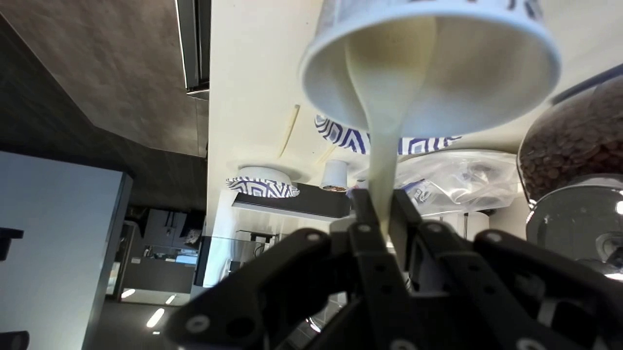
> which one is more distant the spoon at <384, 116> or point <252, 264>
My answer is the spoon at <384, 116>.
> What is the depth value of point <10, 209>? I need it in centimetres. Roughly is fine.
Approximately 434 cm.
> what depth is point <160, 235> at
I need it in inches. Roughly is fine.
It's 278 in away.
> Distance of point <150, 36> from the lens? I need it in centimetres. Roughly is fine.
190 cm.
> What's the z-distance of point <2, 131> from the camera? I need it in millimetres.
4169 mm, roughly.
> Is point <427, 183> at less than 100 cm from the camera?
yes
